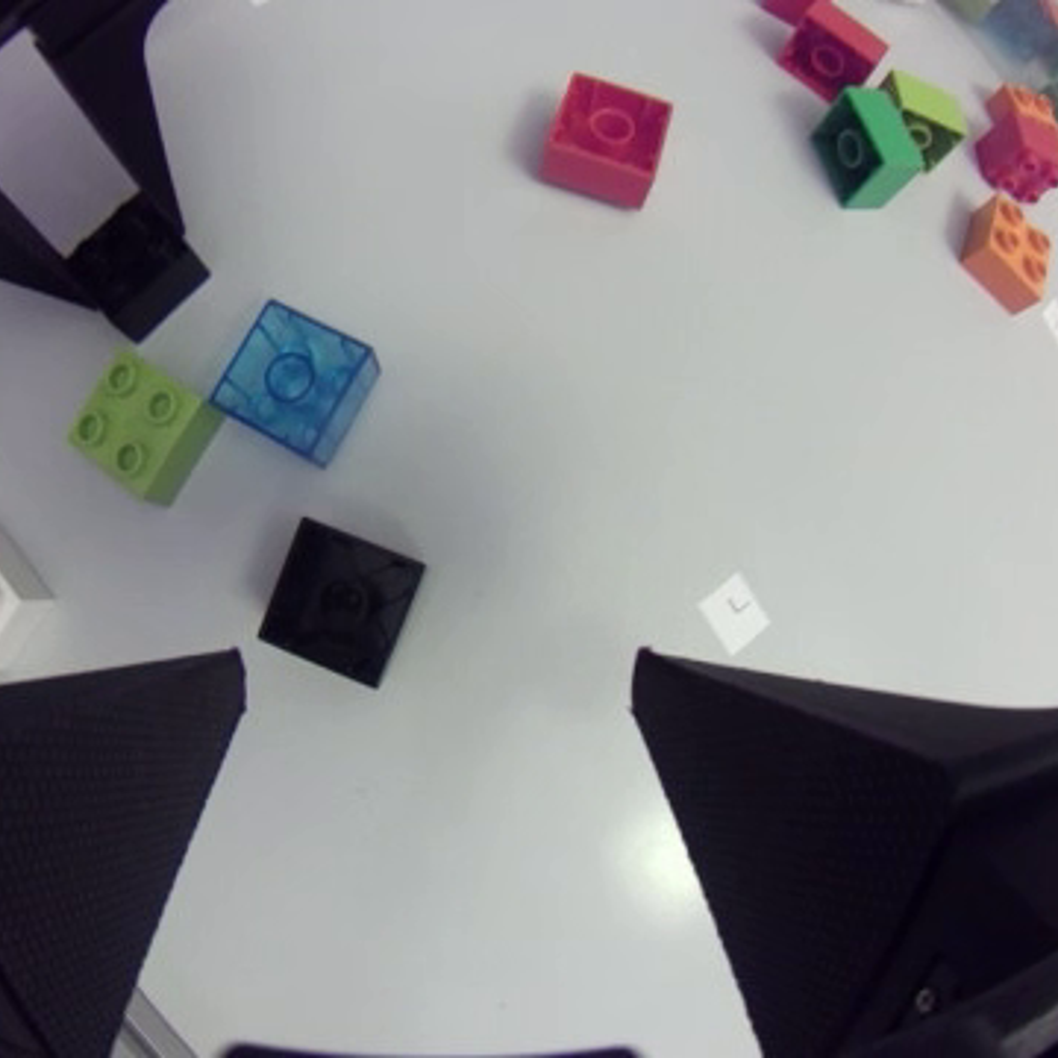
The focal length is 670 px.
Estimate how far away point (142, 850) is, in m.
0.07
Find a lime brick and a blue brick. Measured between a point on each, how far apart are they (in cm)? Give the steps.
Lime brick: pixel (142, 427), depth ≈ 16.5 cm
Blue brick: pixel (301, 371), depth ≈ 16.3 cm
Difference across the image ≈ 4.6 cm
Depth difference = 16.5 − 16.3 = 0.2 cm
Total distance = √(difference across the image² + depth difference²) = √(4.6² + 0.2²) = 4.6 cm
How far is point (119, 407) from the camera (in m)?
0.17
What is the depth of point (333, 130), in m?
0.19
